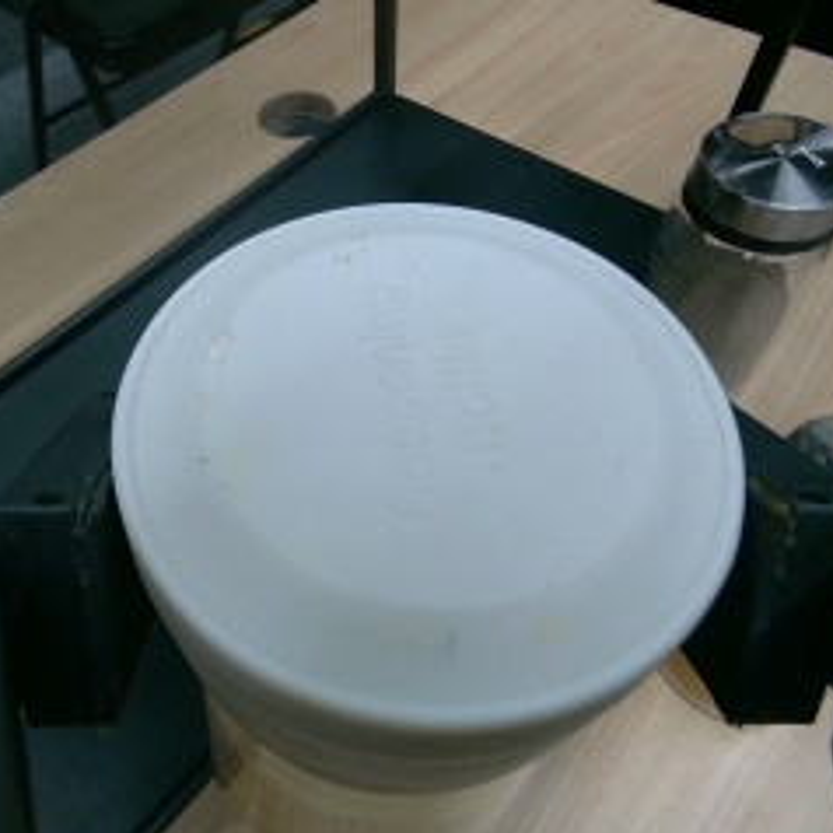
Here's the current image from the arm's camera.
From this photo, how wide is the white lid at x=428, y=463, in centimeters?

6.5 centimeters.

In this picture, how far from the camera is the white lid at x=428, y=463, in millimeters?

78 millimeters.

